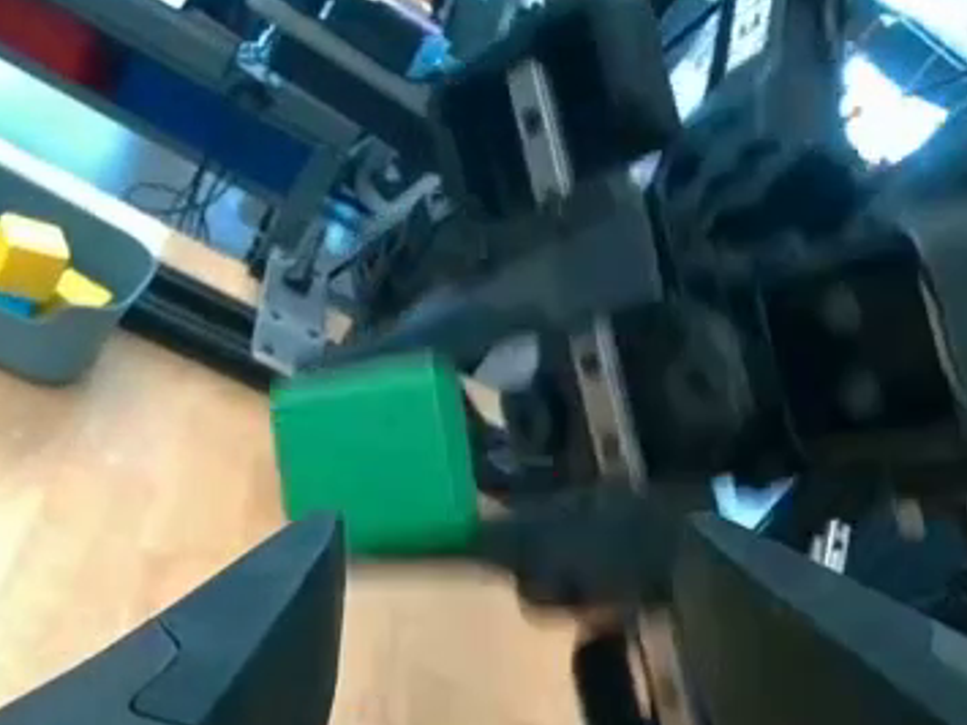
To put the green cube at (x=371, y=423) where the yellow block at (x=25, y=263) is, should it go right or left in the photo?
Left
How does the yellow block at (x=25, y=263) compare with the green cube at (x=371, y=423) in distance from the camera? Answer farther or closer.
Farther
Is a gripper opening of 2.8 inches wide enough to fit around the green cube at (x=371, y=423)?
Yes
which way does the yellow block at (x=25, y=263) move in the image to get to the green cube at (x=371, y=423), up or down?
Down
